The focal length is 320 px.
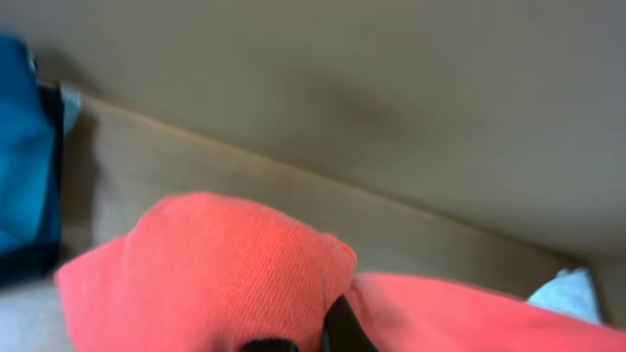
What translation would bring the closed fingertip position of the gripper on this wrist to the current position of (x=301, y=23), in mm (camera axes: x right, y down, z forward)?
(-10, -167, 180)

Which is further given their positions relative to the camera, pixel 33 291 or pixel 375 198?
pixel 375 198

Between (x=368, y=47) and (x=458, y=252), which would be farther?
(x=458, y=252)

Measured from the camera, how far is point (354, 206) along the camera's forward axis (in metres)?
0.588

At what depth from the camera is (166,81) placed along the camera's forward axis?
36.6 cm

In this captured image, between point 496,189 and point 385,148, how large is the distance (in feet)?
0.688

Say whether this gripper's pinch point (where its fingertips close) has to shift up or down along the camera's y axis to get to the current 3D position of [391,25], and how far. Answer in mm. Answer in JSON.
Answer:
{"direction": "up", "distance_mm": 163}

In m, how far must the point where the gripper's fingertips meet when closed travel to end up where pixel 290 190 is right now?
0.450

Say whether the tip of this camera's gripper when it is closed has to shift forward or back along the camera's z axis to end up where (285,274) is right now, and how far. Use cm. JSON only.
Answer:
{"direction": "back", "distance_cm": 1.8}

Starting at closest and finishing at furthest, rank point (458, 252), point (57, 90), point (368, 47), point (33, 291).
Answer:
point (368, 47) < point (33, 291) < point (57, 90) < point (458, 252)

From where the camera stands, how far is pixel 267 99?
1.217ft

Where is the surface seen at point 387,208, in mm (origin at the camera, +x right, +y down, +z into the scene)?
(142, 61, 611)

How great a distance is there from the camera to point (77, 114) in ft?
1.427

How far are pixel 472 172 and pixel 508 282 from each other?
14.79 inches

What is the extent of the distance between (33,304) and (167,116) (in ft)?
0.872

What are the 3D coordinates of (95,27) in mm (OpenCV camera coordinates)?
(-211, -144, 303)

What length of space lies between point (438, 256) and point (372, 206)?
17.3cm

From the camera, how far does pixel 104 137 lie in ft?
1.479

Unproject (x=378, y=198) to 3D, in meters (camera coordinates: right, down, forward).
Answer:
(0.119, 0.040, 0.593)

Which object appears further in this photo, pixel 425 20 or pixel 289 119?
pixel 289 119

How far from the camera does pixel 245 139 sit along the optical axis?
0.462m

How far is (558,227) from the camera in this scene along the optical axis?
60.7cm

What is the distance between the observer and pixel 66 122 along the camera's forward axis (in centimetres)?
39.2

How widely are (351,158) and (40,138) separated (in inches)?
14.63

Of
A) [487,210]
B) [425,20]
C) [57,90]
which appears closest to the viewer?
[425,20]

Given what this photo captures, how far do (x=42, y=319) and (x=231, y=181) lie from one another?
27.6 cm

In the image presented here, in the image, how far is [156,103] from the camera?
16.26 inches
